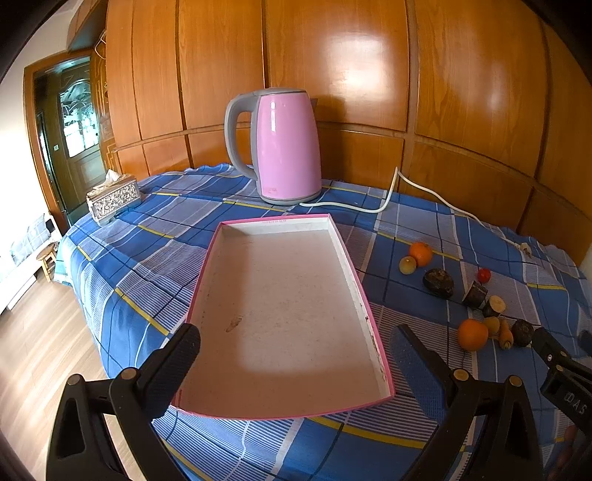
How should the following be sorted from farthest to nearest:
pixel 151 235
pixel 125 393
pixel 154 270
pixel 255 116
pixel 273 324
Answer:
pixel 151 235 > pixel 255 116 > pixel 154 270 > pixel 273 324 > pixel 125 393

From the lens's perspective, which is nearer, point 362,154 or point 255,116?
point 255,116

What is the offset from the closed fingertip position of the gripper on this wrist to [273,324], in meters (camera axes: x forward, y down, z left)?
(0.115, 0.039, 0.023)

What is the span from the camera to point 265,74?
0.487 meters

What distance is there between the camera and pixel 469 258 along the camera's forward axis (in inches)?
13.10

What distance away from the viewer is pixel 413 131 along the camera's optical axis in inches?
17.21

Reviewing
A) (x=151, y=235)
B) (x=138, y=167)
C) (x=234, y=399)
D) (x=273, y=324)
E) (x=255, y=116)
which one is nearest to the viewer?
(x=234, y=399)

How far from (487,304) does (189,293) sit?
42.3 centimetres

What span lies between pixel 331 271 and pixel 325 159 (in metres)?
0.396

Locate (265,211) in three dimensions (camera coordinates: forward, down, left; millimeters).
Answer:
(460, -97, 59)

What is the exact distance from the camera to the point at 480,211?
44.8 cm

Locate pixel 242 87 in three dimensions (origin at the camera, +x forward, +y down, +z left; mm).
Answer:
(535, -516, 157)

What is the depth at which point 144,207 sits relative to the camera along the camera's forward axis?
55.5 cm

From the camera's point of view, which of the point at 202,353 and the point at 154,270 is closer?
the point at 202,353

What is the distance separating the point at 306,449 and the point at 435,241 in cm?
39.7

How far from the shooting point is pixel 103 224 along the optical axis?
19.28 inches

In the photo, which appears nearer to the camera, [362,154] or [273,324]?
[273,324]

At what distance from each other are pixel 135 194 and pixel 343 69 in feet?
2.232

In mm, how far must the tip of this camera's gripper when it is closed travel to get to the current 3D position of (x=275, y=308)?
136

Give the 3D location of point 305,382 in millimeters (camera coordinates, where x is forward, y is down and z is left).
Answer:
(191, 116, -10)

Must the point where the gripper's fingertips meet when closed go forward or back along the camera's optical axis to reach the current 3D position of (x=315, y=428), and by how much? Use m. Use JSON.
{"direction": "forward", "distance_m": 0.027}

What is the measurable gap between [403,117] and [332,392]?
1.861 ft

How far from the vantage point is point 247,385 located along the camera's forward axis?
188 mm

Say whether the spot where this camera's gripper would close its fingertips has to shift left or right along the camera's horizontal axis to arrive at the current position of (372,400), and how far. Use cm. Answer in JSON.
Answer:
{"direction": "right", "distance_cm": 7.1}

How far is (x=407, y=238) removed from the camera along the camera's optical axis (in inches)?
14.78

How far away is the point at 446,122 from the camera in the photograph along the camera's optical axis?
37.5 cm

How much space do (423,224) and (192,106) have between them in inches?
32.57
